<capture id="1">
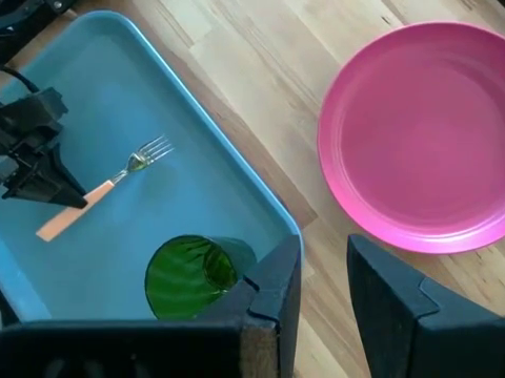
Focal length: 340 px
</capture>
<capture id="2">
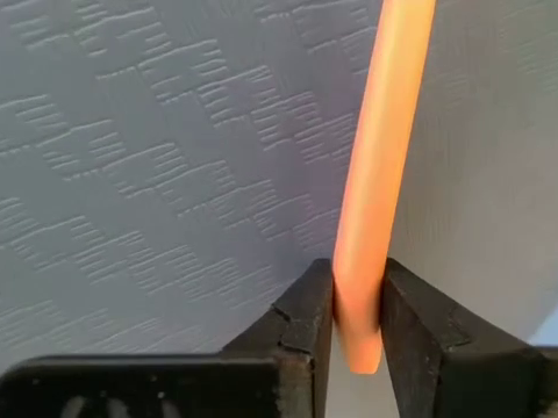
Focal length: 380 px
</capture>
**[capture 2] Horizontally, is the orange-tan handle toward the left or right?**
right

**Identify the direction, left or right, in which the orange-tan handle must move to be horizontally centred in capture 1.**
right

